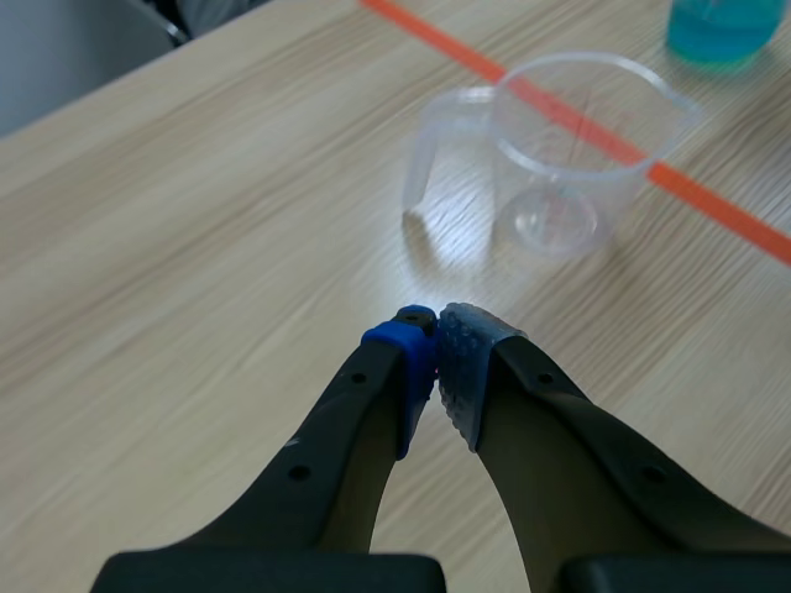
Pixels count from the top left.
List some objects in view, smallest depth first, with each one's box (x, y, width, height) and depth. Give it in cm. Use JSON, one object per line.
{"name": "clear plastic measuring cup", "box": [403, 52, 297, 205], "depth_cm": 30.1}
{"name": "orange tape strip", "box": [360, 0, 431, 266], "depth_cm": 30.4}
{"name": "container with blue liquid", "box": [667, 0, 120, 63], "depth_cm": 35.4}

